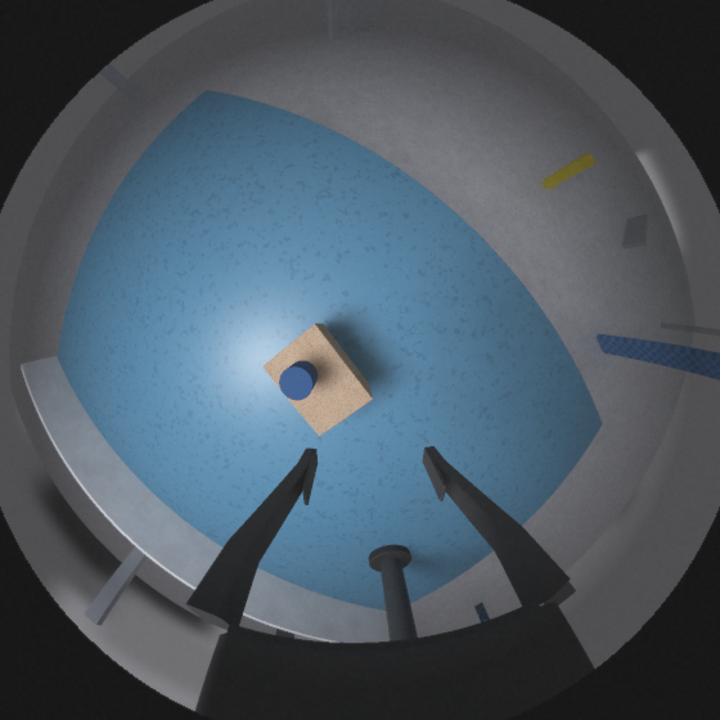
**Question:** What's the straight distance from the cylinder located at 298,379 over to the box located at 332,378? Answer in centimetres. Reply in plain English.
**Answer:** The vector from the cylinder located at 298,379 to the box located at 332,378 has a length of 4.7 cm.

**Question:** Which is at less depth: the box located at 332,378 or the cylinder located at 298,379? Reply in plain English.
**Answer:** Comparing how far the box located at 332,378 and the cylinder located at 298,379 are from the camera, the nearer is the cylinder.

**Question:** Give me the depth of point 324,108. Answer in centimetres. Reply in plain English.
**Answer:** The depth of point 324,108 is 76.1 cm.

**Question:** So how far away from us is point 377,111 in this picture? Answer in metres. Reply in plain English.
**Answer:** The distance from the camera to point 377,111 is 0.775 m.

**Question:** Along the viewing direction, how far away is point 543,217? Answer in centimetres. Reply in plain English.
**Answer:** The camera sees point 543,217 at a depth of 89.4 cm.

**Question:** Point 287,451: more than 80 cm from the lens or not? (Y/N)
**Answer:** N

